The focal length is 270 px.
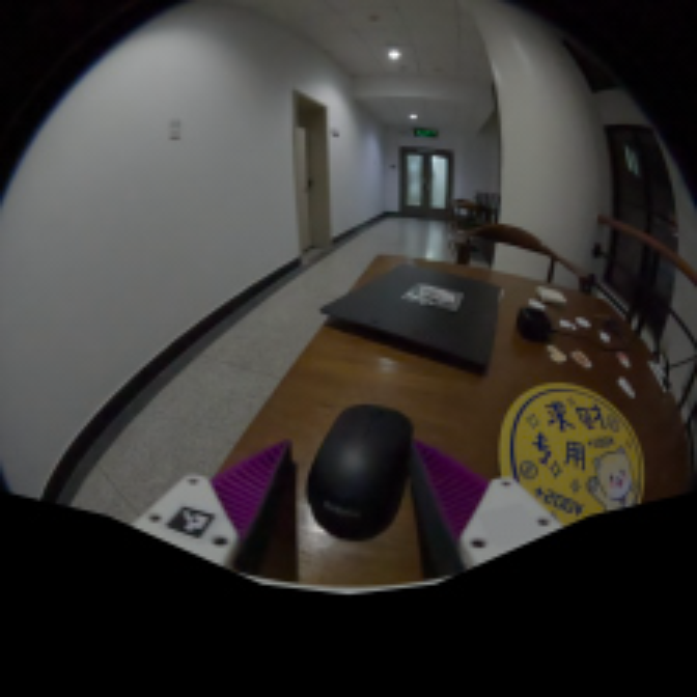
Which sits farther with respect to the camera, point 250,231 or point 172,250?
point 250,231

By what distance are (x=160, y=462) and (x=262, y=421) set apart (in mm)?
1156

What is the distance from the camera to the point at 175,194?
1204mm

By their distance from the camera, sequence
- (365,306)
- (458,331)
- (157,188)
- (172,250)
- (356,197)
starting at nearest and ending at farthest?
1. (458,331)
2. (365,306)
3. (157,188)
4. (172,250)
5. (356,197)

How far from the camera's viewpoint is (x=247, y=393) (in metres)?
1.348

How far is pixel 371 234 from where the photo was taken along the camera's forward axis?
461.3 centimetres

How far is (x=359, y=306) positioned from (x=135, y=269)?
146.5cm

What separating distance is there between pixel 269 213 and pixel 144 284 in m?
1.402

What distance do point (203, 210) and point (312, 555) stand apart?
1.974 meters

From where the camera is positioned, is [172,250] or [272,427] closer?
[272,427]

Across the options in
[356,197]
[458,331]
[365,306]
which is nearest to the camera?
[458,331]

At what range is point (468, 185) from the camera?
5.186 meters

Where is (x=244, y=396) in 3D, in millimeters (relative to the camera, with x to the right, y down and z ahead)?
(-541, 254, 1322)

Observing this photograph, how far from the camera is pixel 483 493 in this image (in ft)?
0.270

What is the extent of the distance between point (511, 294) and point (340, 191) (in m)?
3.875

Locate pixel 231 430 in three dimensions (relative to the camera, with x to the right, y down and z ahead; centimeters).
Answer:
(-54.0, 38.4, 113.3)

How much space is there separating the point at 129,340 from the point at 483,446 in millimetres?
1693

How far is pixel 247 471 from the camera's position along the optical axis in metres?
0.102

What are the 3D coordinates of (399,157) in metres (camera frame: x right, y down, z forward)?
(1.242, -4.660, 5.379)

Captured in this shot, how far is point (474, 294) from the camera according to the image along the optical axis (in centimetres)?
44.3

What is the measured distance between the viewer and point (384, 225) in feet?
18.093

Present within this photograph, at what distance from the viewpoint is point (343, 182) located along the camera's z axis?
3.625 meters

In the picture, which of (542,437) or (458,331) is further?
(458,331)
